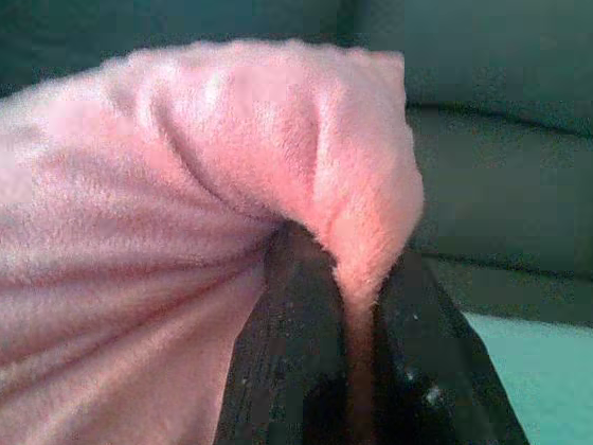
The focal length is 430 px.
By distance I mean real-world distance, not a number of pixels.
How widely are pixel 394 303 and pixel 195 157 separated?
0.05m

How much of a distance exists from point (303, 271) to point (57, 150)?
60mm

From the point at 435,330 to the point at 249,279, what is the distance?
48mm

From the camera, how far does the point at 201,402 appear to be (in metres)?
0.09

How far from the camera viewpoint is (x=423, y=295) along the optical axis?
0.07 meters

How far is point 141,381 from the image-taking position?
81 millimetres

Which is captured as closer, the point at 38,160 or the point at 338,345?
the point at 338,345

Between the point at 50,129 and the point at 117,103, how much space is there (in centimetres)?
1.7

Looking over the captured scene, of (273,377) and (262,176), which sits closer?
(273,377)

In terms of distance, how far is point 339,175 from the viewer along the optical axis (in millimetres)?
74

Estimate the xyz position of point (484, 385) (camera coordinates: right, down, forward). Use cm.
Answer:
(2.6, 2.3, 6.0)

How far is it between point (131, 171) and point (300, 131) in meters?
0.04

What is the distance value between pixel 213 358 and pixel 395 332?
4.5 centimetres

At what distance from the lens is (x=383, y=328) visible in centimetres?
6.4

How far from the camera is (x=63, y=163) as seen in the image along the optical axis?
88mm

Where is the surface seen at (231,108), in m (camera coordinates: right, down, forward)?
(-0.013, -0.023, 0.085)

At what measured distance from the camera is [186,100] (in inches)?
3.62

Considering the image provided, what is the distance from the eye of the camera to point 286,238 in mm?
87

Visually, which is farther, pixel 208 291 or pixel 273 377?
pixel 208 291

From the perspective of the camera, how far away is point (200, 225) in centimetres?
9.3

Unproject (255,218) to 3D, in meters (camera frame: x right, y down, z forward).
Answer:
(-0.009, -0.001, 0.095)
